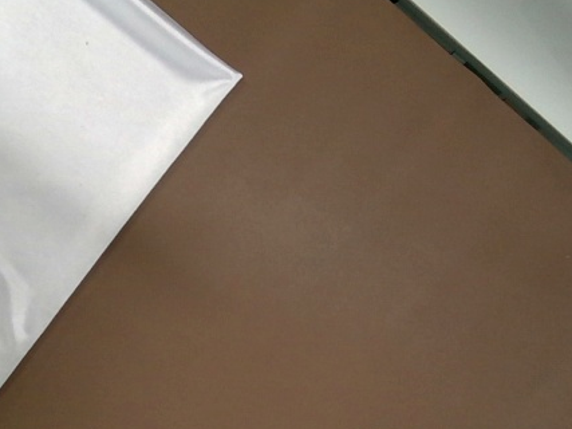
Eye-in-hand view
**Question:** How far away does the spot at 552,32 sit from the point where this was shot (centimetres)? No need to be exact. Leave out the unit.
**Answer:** 64

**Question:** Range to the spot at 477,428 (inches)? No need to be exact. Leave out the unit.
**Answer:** 25

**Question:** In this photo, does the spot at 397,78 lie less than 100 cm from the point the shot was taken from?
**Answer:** Yes

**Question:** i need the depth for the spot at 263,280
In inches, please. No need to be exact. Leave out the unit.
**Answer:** 23

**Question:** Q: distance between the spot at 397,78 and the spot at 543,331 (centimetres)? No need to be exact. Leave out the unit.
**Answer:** 35

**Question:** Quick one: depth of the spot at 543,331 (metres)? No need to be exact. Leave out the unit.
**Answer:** 0.64

